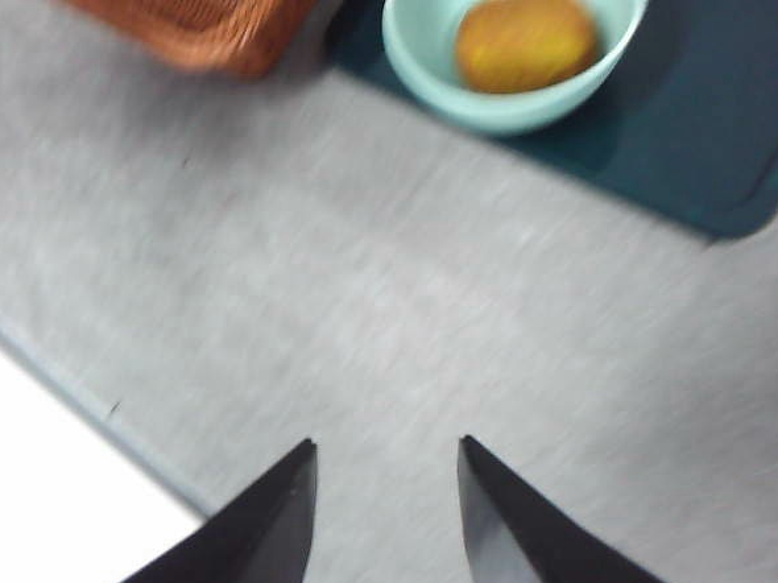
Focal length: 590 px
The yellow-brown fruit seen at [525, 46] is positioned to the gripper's right.
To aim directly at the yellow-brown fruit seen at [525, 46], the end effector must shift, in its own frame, up.
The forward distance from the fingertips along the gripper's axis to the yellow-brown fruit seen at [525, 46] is 20.7 cm.
